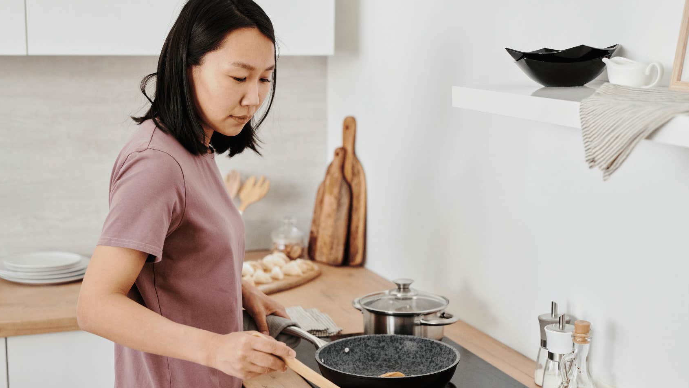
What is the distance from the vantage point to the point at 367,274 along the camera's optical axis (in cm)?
234

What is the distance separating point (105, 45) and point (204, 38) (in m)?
0.94

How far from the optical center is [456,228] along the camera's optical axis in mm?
1877

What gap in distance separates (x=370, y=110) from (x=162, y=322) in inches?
55.3

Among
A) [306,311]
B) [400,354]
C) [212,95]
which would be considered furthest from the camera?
[306,311]

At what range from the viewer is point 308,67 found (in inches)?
102

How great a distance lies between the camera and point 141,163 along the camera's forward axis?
3.64 feet

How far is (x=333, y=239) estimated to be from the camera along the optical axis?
2410mm

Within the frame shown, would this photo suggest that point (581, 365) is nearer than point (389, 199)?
Yes

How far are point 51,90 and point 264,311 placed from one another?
3.84ft

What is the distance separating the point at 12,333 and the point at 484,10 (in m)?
1.39

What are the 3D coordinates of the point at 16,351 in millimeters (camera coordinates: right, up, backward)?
(-827, -398, -1850)

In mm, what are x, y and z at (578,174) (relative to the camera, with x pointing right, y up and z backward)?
(454, 38, -1431)

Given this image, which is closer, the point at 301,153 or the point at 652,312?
the point at 652,312

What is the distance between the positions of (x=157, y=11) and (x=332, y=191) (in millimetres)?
780

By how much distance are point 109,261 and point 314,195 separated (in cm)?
165

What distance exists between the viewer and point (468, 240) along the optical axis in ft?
5.99

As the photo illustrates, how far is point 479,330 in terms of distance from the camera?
5.90 ft

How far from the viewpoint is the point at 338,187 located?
241 cm

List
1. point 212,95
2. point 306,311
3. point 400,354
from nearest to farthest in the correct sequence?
point 212,95 < point 400,354 < point 306,311

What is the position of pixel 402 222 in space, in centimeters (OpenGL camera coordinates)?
(17, -8, -216)

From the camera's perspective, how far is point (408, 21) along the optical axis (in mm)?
2037

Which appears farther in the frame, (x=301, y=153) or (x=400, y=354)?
(x=301, y=153)
